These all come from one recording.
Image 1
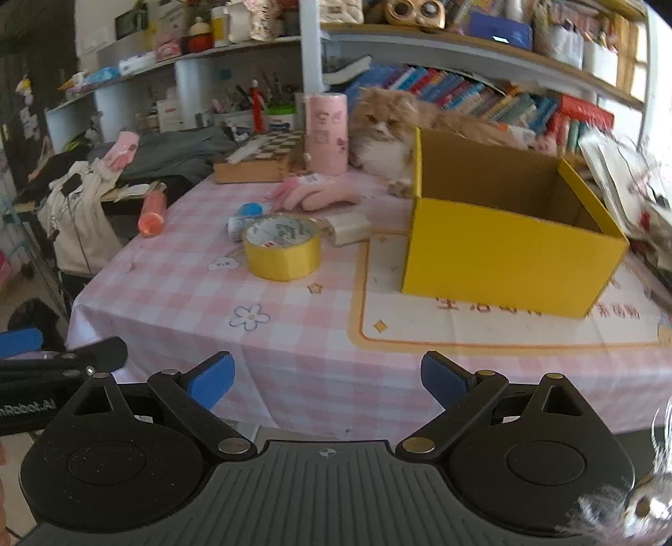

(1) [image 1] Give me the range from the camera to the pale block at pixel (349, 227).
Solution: The camera is 15.3 in from the pale block at pixel (349, 227).
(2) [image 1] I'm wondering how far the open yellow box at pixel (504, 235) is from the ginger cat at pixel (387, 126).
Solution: Best guess: 15.7 in.
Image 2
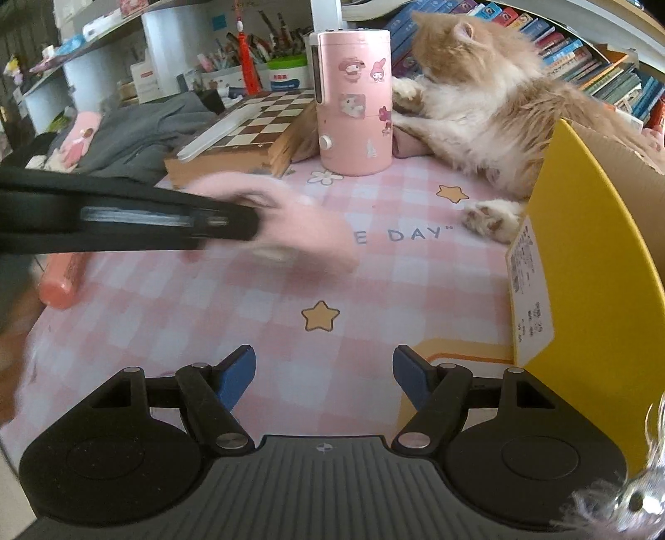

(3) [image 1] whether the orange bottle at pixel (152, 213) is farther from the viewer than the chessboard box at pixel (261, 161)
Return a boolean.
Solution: false
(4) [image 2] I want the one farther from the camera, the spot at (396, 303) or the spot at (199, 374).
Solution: The spot at (396, 303) is deeper.
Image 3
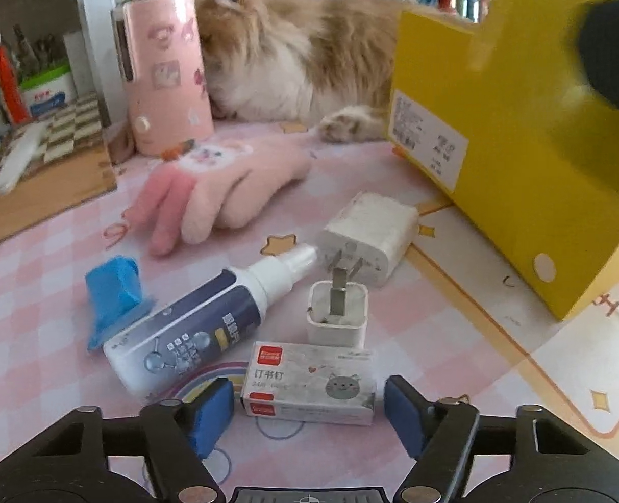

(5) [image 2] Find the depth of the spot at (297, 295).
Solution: Somewhere near 8.8 in.
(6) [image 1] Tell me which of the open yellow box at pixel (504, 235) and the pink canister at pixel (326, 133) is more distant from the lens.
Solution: The pink canister sits farther back.
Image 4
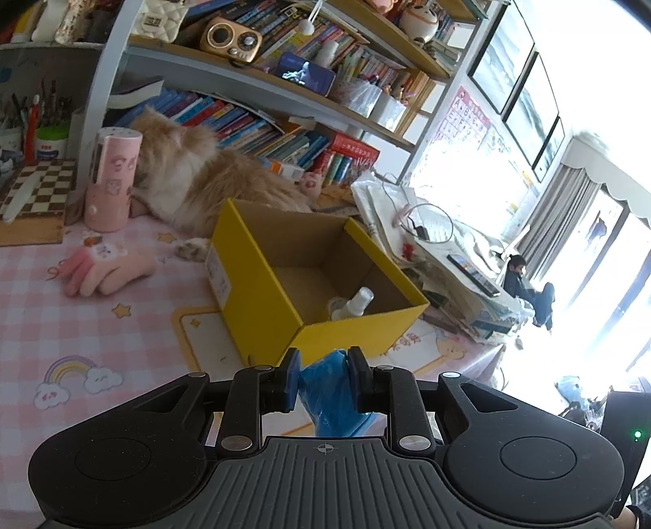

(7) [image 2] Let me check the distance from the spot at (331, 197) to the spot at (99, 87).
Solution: Roughly 37.5 in.
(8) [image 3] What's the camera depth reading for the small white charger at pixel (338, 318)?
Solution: It's roughly 6.2 in from the lens.
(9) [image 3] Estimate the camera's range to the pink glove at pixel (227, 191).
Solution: Roughly 9.2 in.
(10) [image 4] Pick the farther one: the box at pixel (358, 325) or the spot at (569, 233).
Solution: It's the spot at (569, 233).
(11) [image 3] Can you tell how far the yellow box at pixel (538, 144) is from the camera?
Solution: I'd estimate 6.8 in.
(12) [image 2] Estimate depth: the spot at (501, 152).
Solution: Looks like 10.5 in.
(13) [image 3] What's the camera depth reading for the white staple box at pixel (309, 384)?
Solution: The camera is 5.6 in from the white staple box at pixel (309, 384).
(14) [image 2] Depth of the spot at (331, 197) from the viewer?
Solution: 12.0 in from the camera.
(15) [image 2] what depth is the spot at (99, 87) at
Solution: About 25.7 in.
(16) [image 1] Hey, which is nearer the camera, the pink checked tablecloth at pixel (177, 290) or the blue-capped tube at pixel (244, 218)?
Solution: I'd say the pink checked tablecloth.
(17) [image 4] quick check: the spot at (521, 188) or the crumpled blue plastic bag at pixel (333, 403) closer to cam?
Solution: The crumpled blue plastic bag at pixel (333, 403) sits closer.
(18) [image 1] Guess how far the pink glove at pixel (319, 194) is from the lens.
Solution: It's roughly 17.9 in from the lens.
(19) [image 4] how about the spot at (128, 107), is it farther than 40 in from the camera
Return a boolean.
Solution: false
